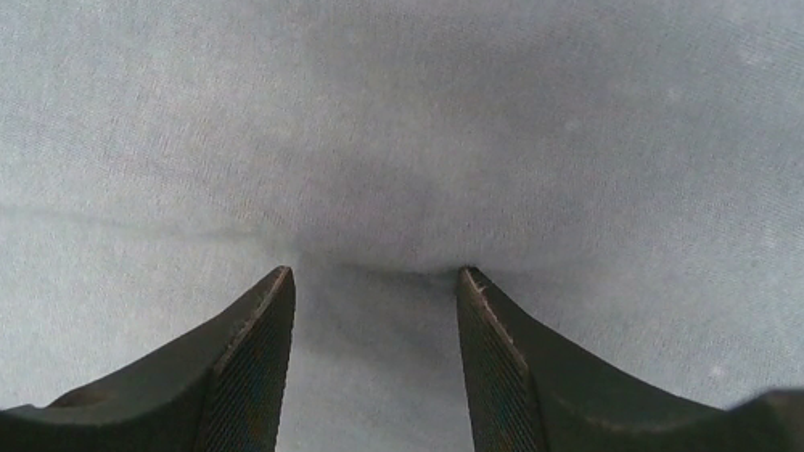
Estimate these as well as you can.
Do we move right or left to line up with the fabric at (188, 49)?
left
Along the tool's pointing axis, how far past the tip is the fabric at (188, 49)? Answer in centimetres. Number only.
4.5
